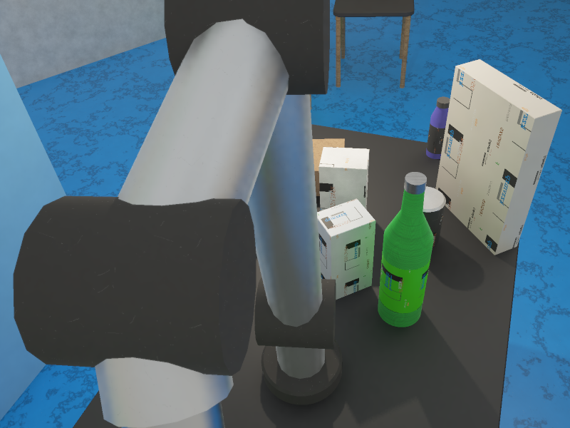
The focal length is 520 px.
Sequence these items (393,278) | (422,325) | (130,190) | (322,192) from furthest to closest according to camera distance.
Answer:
(322,192) → (422,325) → (393,278) → (130,190)

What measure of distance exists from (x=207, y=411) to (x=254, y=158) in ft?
0.505

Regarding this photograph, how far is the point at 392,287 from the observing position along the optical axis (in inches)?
33.06

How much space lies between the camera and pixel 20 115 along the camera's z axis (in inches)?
59.77

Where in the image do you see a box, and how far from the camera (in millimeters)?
(346,246), 871 millimeters

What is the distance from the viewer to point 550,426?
1556 mm

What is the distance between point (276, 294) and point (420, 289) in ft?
0.997

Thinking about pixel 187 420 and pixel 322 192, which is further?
pixel 322 192

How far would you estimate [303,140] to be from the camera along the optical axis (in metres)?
0.451

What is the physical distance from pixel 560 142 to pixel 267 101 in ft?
8.707

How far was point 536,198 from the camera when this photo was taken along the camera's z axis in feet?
7.526

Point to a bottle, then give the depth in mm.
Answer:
[437, 128], 1188 mm

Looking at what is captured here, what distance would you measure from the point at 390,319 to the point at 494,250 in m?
0.271

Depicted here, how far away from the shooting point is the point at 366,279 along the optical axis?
95.4 centimetres

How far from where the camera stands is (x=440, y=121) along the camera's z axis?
1175 mm

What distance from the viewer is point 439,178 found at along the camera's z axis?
110.9 cm

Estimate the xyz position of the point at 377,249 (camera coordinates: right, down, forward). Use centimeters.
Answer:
(18.6, 7.1, 104.1)

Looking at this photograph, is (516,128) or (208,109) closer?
(208,109)

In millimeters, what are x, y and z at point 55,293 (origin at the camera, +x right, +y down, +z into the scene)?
(-116, 40, 262)
